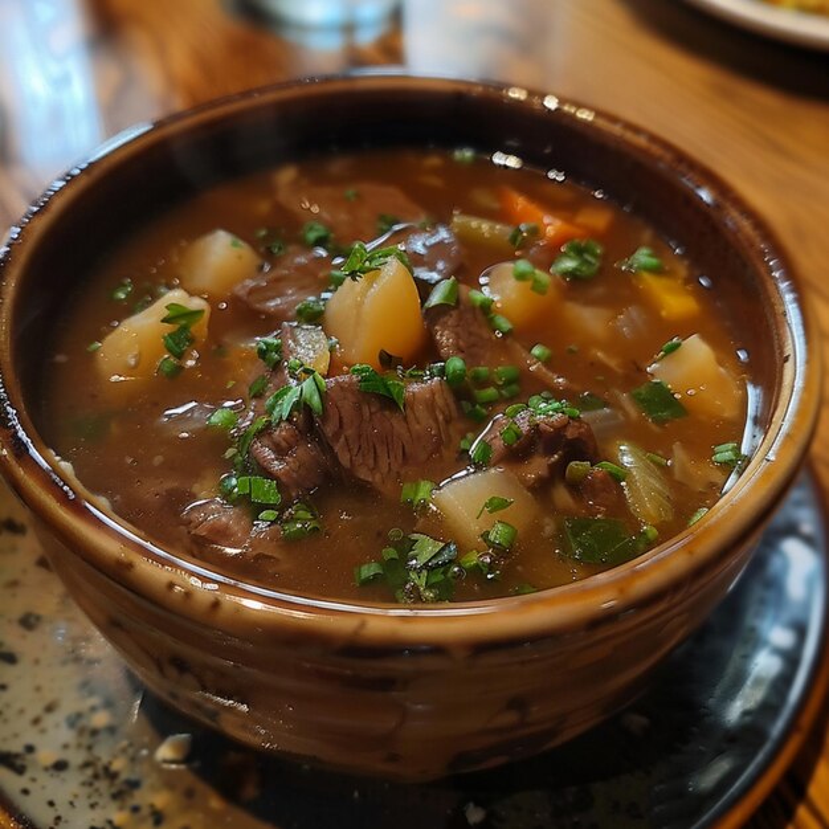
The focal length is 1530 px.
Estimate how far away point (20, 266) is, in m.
0.257
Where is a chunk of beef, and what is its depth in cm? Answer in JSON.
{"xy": [348, 207], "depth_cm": 30.9}
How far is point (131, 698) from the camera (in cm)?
25.5
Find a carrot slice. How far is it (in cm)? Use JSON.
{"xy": [538, 217], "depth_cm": 31.3}
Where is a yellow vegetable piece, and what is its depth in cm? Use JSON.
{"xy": [146, 339], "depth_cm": 27.4}
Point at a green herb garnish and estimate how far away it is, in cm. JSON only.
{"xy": [604, 540], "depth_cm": 24.7}
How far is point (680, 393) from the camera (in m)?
0.275
